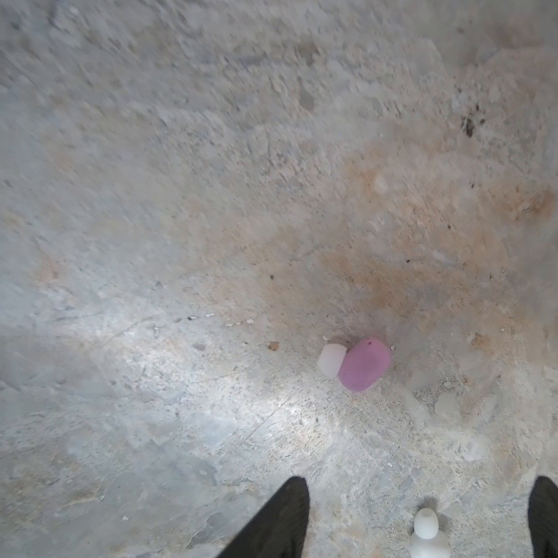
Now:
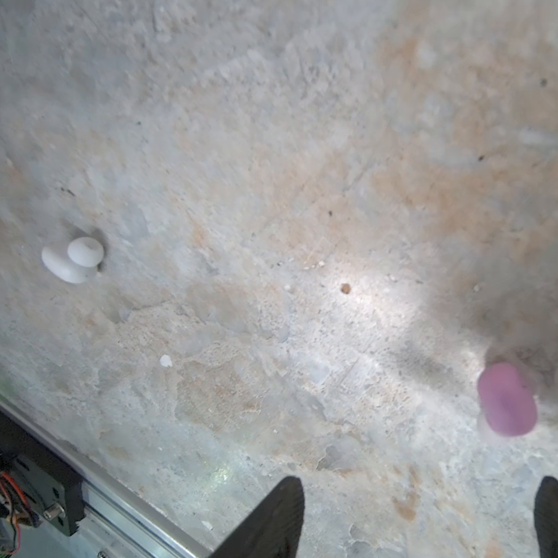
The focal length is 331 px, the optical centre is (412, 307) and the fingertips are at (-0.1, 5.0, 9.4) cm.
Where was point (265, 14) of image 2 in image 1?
[237, 92]
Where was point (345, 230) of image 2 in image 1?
[285, 294]
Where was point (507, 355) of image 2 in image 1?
[406, 396]
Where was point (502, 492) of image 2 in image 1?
[389, 504]
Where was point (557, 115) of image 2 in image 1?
[454, 247]
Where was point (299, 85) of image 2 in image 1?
[263, 163]
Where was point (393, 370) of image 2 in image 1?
[310, 418]
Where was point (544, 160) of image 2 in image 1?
[444, 270]
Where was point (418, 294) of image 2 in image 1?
[346, 352]
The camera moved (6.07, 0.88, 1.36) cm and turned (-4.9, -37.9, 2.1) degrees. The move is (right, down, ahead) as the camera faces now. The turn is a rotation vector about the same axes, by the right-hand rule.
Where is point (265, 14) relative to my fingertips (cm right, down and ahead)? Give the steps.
In image 1: (237, 92)
Lens distortion: small
Corrected for the turn = (237, 92) rotated by (4.9, 37.9, -2.1) degrees = (460, 79)
Shift in x = 460 − 265 = 195 px
Pixels from centre = 460 − 412 = 48 px
Depth = (focal length × move right − pixels from centre × move ahead) / shift = (331 × 6.07 − 48 × 1.36) / 195 = (2009.17 − 65.28) / 195 = 1943.89 / 195 = 10.0 cm
Right of the camera ≈ -4.4 cm
Down from the camera ≈ -8.3 cm
Offset = (right, down, depth) − fingertips = (-4.4, -8.3, 10.0) − (-0.1, 5.0, 9.4) = (-4.3, -13.3, 0.6) cm
Would closing now pinch that exact spot? no
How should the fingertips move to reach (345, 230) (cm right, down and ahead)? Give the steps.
In image 1: (285, 294)
Lens distortion: small
Corrected for the turn = (285, 294) rotated by (4.9, 37.9, -2.1) degrees = (512, 266)
Shift in x = 512 − 345 = 167 px
Pixels from centre = 512 − 412 = 100 px
Depth = (focal length × move right − pixels from centre × move ahead) / shift = (331 × 6.07 − 100 × 1.36) / 167 = (2009.17 − 136) / 167 = 1873.17 / 167 = 11.2 cm
Right of the camera = (x − centre x) × depth / focal length = (345 − 412) × 11.2 / 331 = -2.3 cm
Down from the camera = (y − centre y) × depth / focal length = (230 − 307) × 11.2 / 331 = -2.6 cm
Offset = (right, down, depth) − fingertips = (-2.3, -2.6, 11.2) − (-0.1, 5.0, 9.4) = (-2.2, -7.6, 1.8) cm
Would closing now pinch that exact spot? no
